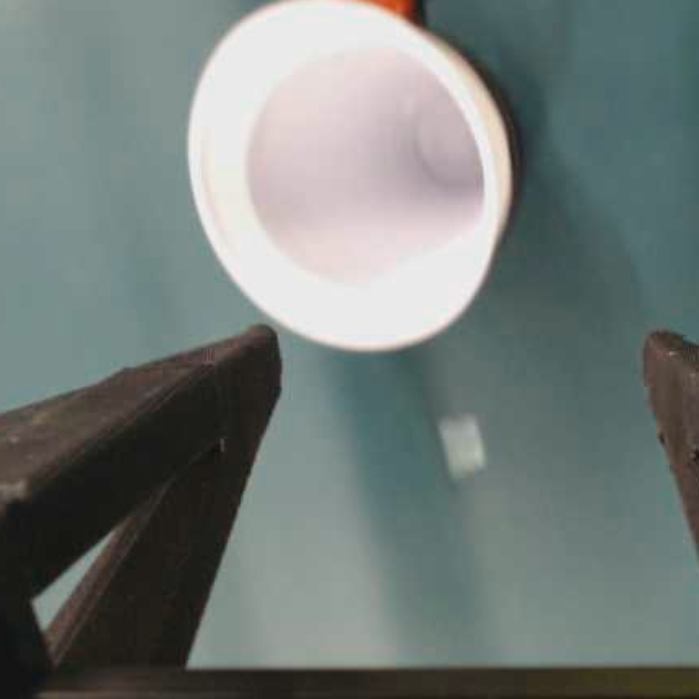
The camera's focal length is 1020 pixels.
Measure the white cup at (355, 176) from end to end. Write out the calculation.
Actual size ≈ 7.8 cm
Opposite edges: (191, 115), (502, 232)
Apparent size = √((502 - 191)² + (232 - 115)²) = 332 px
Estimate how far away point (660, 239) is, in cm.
31.7
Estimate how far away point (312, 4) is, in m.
0.219
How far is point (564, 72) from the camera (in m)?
0.309
